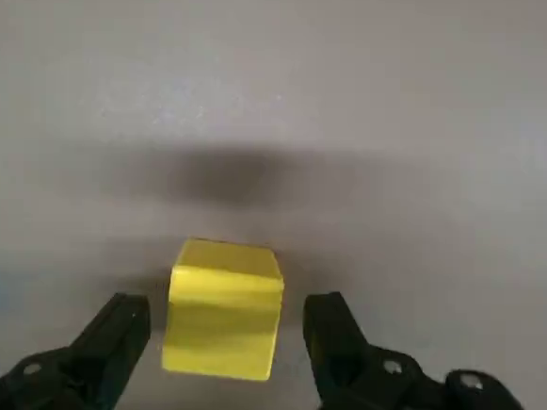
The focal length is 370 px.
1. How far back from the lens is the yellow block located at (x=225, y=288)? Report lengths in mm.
157 mm
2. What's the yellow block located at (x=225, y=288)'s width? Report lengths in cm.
4.9 cm
